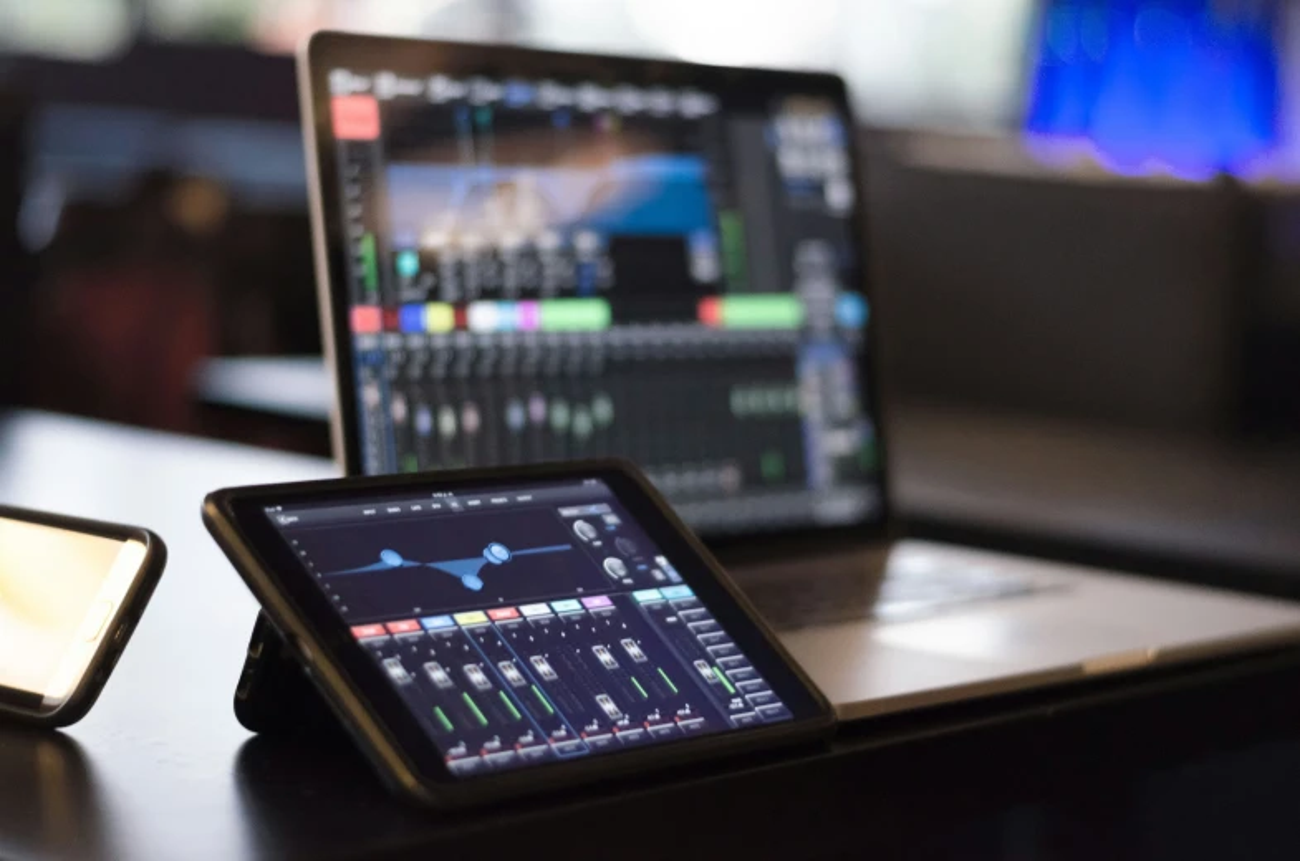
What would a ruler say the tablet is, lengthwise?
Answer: about 0.26 m
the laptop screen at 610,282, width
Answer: about 0.32 m
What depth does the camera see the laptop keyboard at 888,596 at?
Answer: about 1.39 m
